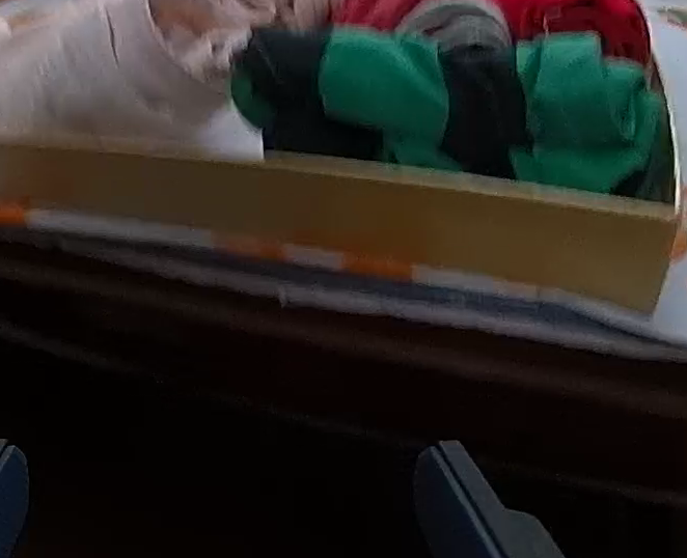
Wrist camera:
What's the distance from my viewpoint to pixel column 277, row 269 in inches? 7 inches
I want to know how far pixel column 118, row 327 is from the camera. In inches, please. 8 inches
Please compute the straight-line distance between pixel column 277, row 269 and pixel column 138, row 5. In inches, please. 4 inches
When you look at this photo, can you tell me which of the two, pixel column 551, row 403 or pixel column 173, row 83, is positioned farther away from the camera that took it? pixel column 173, row 83
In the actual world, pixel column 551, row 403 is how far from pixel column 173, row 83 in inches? 6 inches
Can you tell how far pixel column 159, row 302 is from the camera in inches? 7 inches
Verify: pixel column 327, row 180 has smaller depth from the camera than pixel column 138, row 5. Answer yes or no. yes
